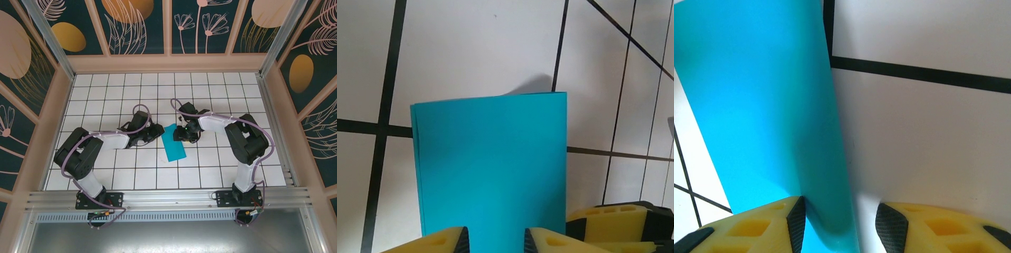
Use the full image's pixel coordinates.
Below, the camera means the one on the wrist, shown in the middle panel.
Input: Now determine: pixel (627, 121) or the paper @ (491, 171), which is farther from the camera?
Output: pixel (627, 121)
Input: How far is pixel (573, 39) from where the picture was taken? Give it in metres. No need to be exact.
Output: 0.18 metres
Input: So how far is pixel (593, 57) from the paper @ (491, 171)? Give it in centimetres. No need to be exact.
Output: 12 centimetres
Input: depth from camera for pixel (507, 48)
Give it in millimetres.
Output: 139 millimetres
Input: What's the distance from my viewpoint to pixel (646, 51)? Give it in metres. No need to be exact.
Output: 0.28 metres
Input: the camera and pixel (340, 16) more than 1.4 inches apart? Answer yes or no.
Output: yes
